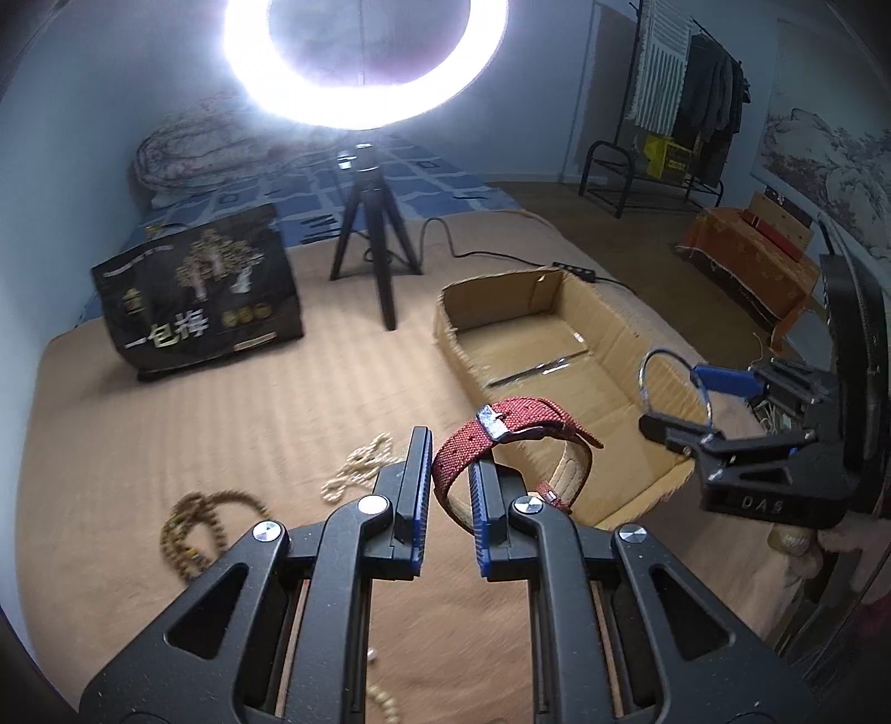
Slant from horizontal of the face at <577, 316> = 82 degrees
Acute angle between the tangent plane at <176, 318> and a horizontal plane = 72 degrees
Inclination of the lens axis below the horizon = 47 degrees
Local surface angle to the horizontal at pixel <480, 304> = 83 degrees
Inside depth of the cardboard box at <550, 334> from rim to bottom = 58 mm
